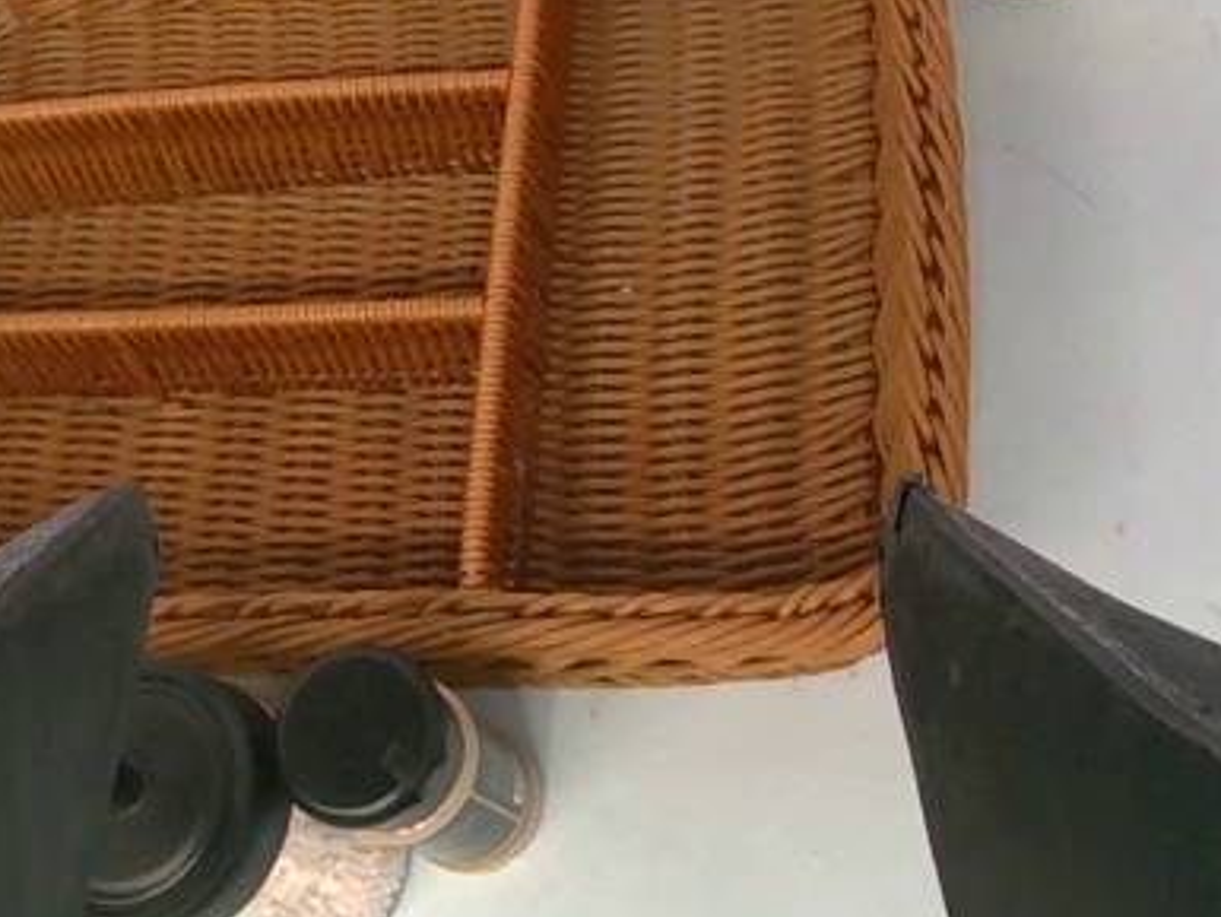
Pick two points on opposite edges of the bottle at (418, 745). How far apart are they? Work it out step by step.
True span ~ 3.6 cm
Opposite edges: (372, 838), (446, 691)
Span in pixels = sqrt((446 - 372)**2 + (838 - 691)**2) = 165 px
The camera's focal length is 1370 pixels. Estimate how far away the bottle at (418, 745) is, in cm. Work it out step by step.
Depth = focal length * true span / span in pixels = 1370 * 3.6 / 165 = 29.9 cm
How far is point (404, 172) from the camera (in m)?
0.49
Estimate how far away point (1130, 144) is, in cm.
44.2
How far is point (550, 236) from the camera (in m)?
0.46
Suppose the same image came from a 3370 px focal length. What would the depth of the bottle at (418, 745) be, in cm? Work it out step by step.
Depth = focal length * true span / span in pixels = 3370 * 3.6 / 165 = 73.5 cm
